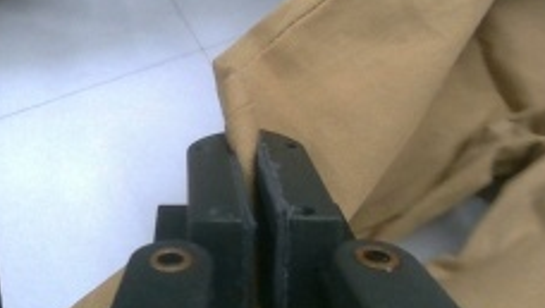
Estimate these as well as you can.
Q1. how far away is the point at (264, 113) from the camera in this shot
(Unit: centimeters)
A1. around 12.8 centimetres

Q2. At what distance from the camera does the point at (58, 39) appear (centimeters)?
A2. around 24.9 centimetres

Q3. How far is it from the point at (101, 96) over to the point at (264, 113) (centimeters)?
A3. around 12.4 centimetres

